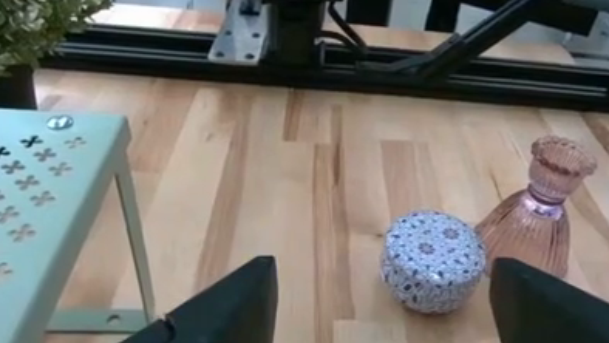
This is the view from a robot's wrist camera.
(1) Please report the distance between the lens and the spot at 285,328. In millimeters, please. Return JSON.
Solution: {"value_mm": 295}
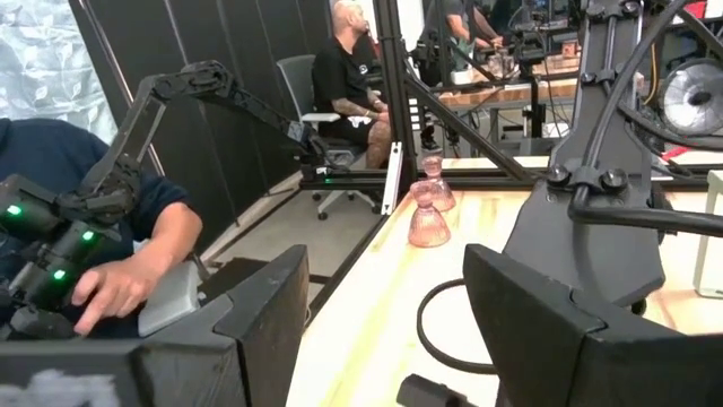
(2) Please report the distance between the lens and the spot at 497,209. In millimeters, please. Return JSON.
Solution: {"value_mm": 625}
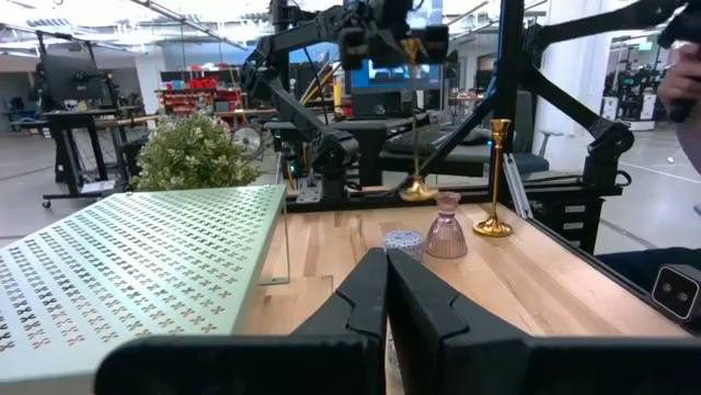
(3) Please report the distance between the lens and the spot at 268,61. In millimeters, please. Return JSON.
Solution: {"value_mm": 726}
